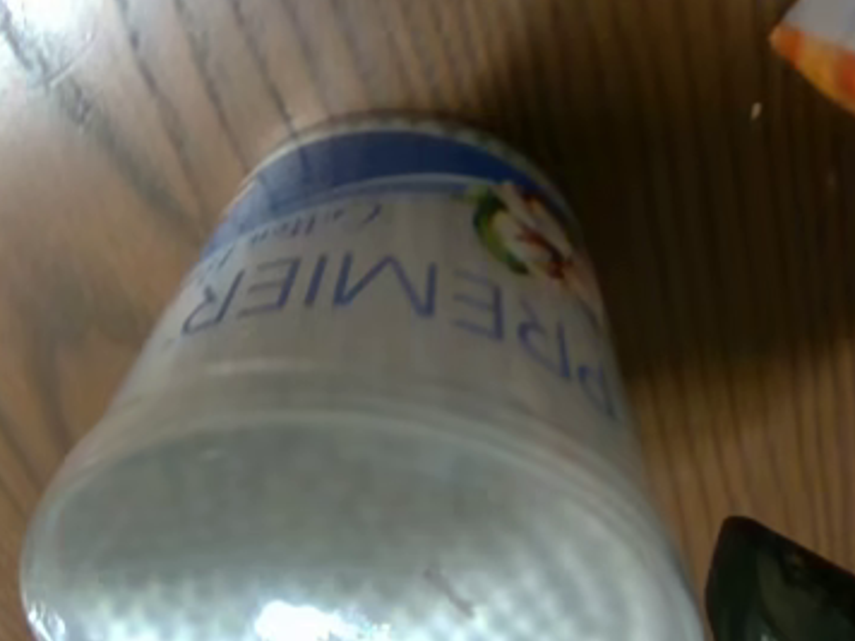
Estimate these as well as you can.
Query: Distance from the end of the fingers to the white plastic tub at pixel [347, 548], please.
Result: 0.018 m
